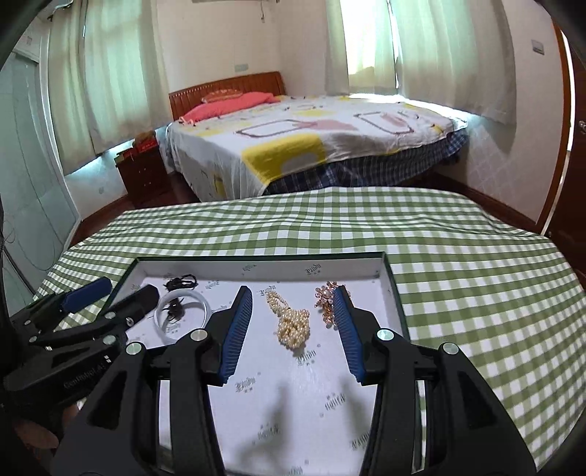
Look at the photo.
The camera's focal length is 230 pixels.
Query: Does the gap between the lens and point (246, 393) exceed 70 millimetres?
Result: yes
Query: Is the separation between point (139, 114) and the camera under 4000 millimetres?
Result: yes
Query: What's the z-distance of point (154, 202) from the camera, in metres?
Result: 1.806 metres
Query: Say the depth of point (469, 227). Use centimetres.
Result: 31.0 centimetres
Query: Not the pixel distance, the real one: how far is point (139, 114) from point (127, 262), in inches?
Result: 86.9 inches
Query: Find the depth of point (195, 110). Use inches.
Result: 69.1 inches
